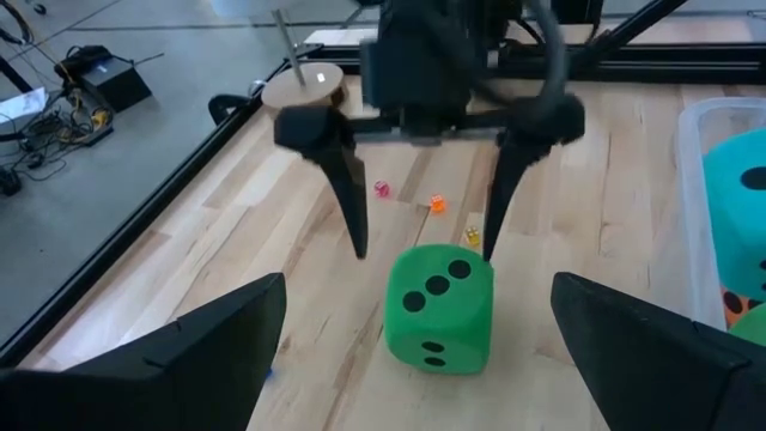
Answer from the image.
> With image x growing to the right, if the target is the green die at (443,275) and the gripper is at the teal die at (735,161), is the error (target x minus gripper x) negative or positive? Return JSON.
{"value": "negative"}
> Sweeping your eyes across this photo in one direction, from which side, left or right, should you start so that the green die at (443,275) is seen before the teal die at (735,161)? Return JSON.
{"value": "left"}
